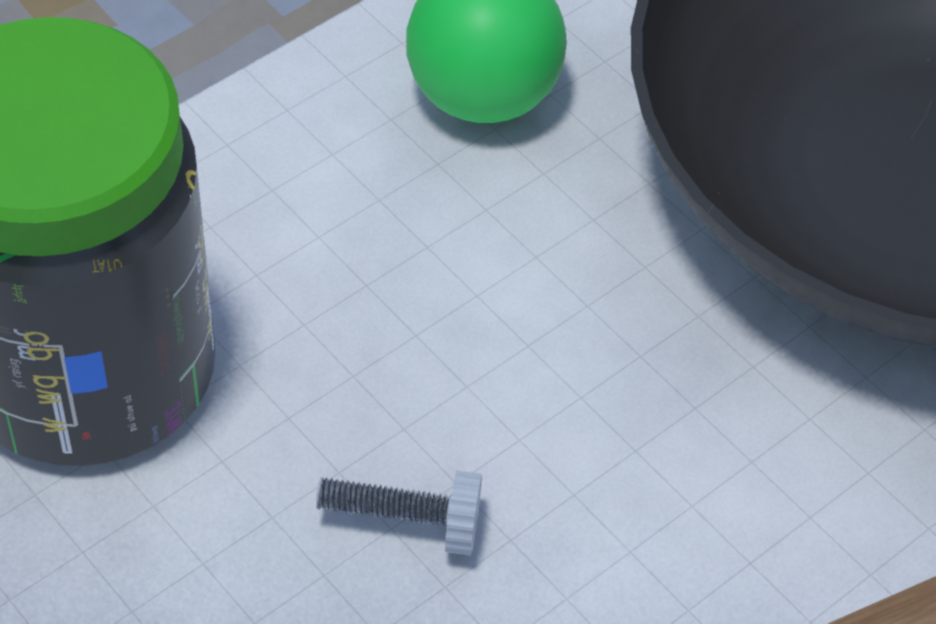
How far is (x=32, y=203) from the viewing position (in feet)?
1.47

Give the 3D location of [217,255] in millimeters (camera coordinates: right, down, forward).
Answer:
(-64, -14, 563)

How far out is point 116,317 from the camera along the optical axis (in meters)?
0.48

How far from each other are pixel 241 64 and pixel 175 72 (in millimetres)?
52

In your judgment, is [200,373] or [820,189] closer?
[200,373]

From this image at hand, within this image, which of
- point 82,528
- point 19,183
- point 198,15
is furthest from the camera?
point 198,15

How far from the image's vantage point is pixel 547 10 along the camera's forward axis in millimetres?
569

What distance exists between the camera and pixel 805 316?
558mm

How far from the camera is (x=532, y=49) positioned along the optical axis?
0.56 m

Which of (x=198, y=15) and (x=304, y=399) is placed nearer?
(x=304, y=399)

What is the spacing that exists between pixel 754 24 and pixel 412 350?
0.14 m

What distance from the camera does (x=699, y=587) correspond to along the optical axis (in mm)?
511

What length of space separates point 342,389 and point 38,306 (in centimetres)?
9.8

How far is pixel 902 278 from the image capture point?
1.841ft

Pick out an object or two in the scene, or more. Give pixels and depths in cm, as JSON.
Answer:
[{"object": "bolt", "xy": [412, 505], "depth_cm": 50.6}]

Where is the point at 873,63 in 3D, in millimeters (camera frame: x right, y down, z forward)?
(112, -69, 605)

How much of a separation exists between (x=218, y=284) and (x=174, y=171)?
0.09 meters

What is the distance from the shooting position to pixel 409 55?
57.7 cm
